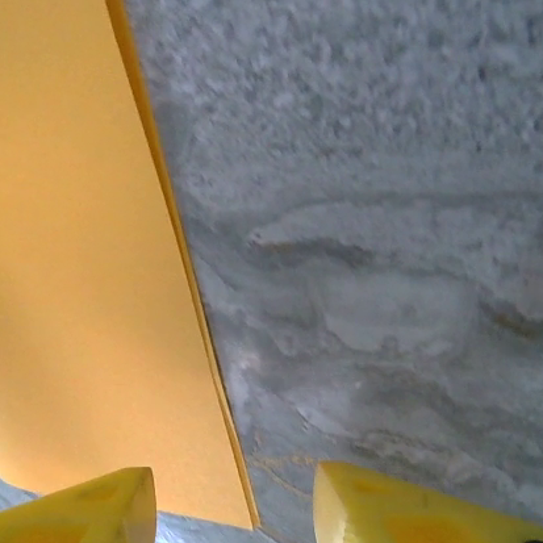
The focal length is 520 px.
Question: The orange-yellow paper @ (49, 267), relative to the gripper: left side or right side?
Answer: Left for the orange-yellow paper.

Question: What distance is the orange-yellow paper from the camera at? No need to be exact.
Answer: Estimated at 12 centimeters.

